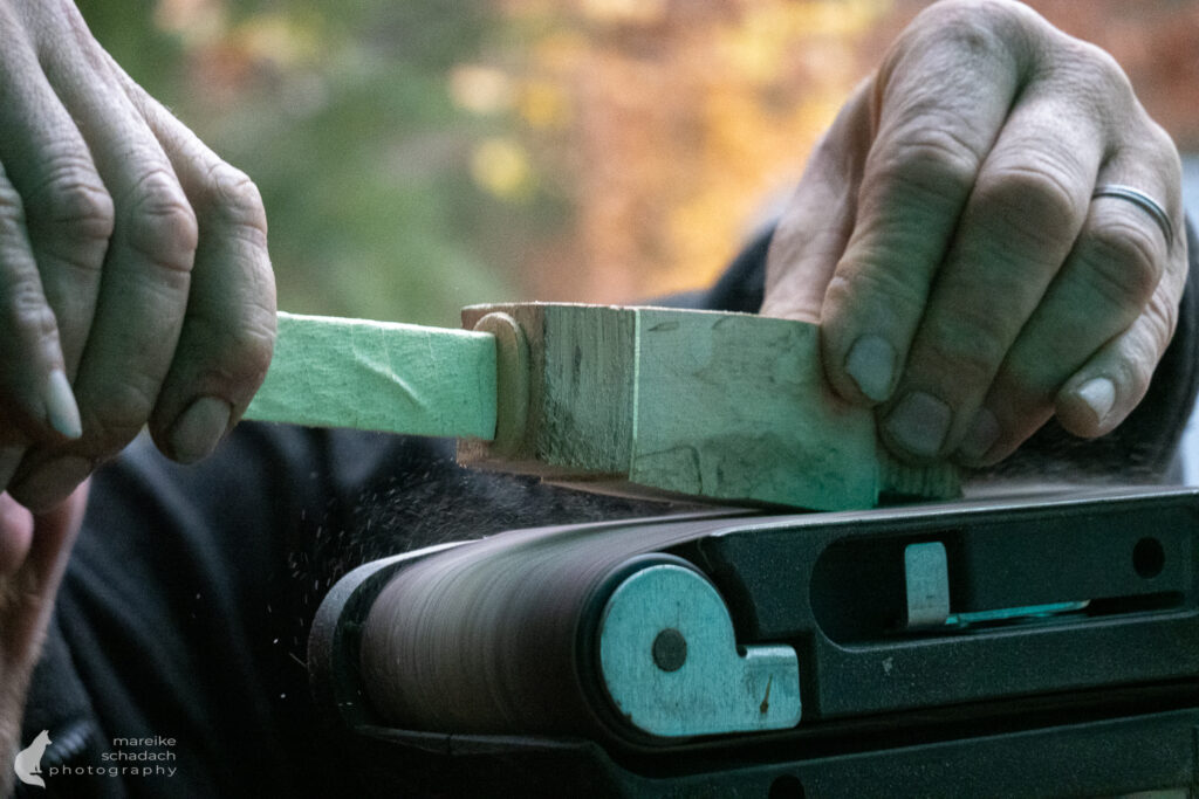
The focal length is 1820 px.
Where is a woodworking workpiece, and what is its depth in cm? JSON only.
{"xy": [605, 399], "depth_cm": 37.2}
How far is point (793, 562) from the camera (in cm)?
31.6
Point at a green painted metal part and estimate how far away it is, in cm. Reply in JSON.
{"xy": [691, 660], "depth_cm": 30.6}
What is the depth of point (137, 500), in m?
0.524
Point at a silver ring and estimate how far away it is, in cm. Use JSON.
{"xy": [1142, 205], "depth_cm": 42.1}
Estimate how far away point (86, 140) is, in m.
0.316
